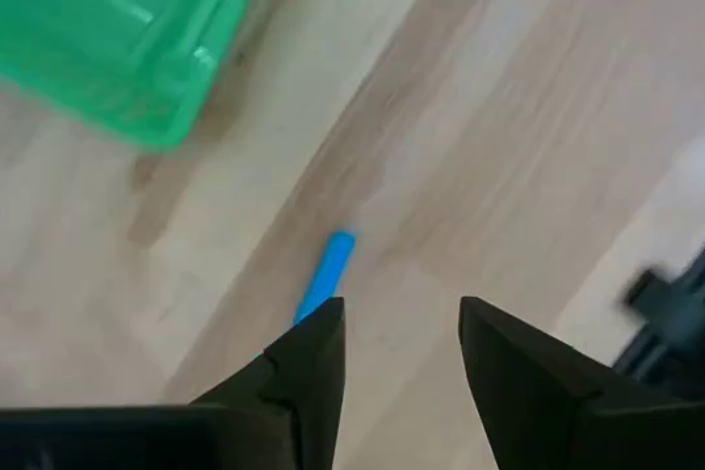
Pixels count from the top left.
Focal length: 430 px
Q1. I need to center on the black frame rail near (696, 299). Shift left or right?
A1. right

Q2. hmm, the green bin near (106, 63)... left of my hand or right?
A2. left

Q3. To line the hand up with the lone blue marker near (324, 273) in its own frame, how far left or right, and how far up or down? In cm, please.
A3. left 2.5 cm, down 2.1 cm

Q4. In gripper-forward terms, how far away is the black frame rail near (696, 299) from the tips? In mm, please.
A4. 95 mm

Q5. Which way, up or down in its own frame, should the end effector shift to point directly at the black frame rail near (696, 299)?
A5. down

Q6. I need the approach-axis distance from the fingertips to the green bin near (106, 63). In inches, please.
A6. 2.8 in

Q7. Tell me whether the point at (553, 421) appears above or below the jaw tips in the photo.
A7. below

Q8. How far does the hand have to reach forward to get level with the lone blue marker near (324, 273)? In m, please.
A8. 0.069 m

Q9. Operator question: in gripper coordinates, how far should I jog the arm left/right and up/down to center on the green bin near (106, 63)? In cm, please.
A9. left 10.4 cm, up 6.3 cm

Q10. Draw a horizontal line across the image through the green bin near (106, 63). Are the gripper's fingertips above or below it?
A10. below

